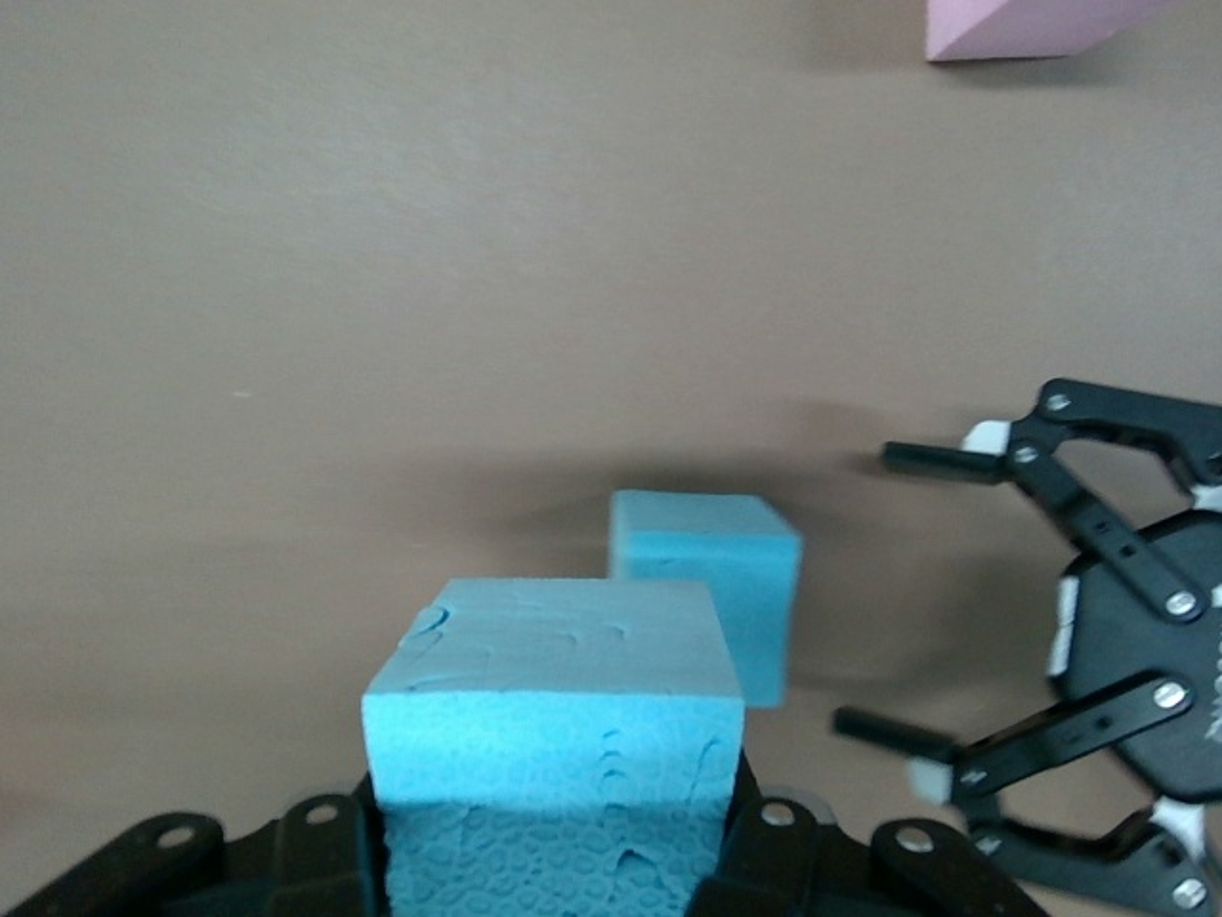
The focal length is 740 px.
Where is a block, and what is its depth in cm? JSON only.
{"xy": [554, 721], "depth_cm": 11.1}
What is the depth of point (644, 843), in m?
0.115
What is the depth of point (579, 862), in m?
0.114
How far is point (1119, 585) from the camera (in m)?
0.213
